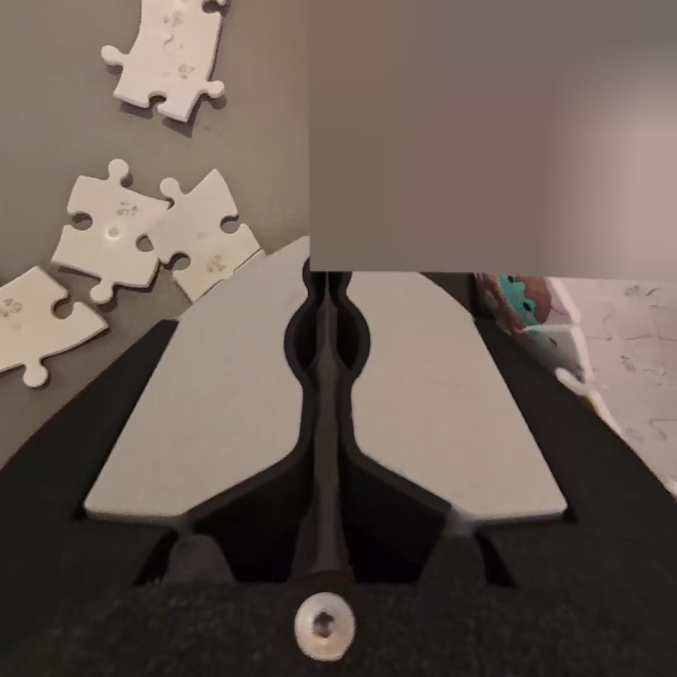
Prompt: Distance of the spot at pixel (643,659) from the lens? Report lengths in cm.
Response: 5.1 cm.

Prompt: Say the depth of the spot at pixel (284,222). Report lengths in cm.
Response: 15.0 cm.

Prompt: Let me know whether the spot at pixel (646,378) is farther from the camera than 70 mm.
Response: Yes.

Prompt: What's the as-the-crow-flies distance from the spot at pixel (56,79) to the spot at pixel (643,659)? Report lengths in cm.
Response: 18.4 cm.

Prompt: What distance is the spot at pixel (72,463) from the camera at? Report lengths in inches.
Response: 2.8 in.

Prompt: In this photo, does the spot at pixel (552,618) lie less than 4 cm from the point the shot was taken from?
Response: No.

